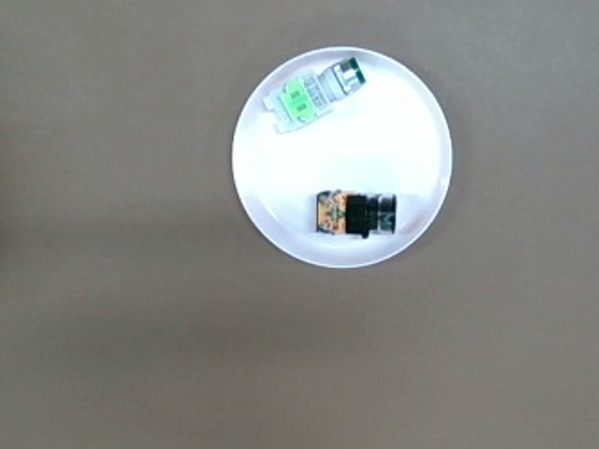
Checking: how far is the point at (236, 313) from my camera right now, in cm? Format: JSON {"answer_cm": 63.3}
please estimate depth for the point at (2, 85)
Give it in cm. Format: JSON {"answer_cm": 62.5}
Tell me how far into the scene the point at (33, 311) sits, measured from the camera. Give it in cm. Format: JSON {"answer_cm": 65.5}
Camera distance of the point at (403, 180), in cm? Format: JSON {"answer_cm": 59.0}
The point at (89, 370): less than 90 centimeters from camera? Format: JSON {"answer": true}
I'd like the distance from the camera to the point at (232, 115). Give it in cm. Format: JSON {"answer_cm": 60.6}
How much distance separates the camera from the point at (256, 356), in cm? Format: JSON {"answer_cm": 63.7}
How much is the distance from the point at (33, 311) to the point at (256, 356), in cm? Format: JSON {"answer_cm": 21.1}
